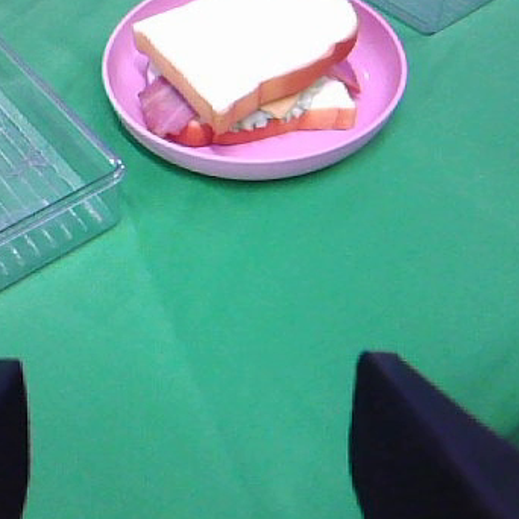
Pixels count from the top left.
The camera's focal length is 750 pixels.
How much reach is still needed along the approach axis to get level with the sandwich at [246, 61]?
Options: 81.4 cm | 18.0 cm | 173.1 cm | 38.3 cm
38.3 cm

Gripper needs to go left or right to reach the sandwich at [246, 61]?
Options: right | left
right

